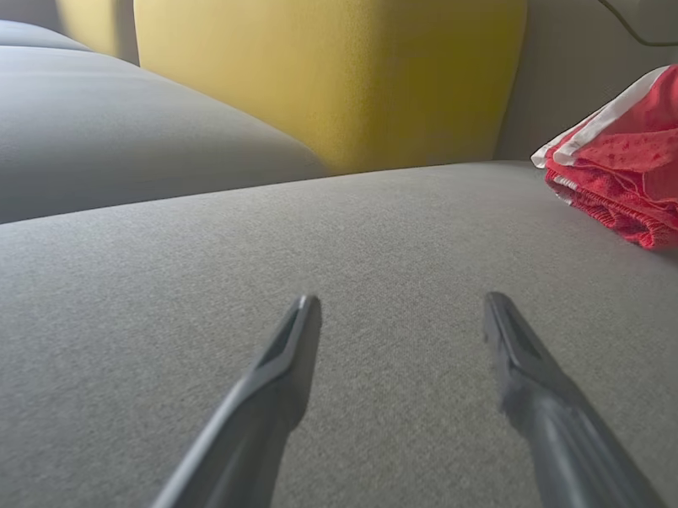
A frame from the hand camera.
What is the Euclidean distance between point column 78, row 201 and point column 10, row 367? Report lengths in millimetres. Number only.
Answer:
324
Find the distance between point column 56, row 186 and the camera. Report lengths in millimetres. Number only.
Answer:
424
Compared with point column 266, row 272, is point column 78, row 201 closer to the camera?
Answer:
No.
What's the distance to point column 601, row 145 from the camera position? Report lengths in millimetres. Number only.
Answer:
320
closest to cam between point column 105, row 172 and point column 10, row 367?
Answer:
point column 10, row 367
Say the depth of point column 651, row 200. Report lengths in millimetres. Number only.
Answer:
288
